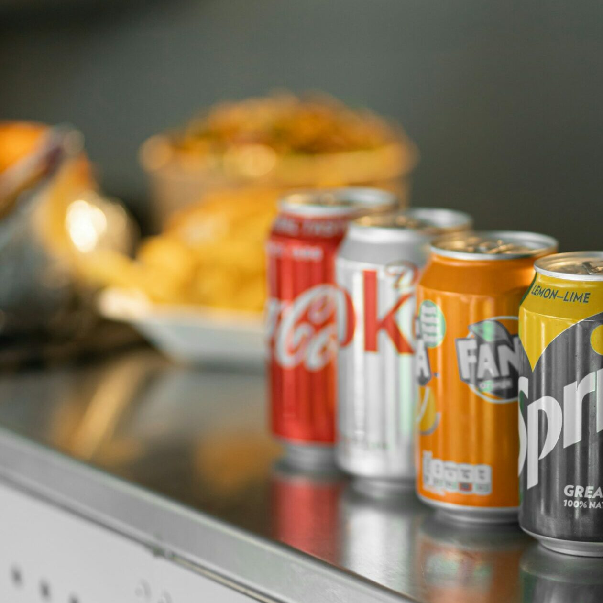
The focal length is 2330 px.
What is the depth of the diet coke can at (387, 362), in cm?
97.8
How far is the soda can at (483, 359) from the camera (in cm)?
93.7
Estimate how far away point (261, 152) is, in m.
1.419
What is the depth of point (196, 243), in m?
1.232
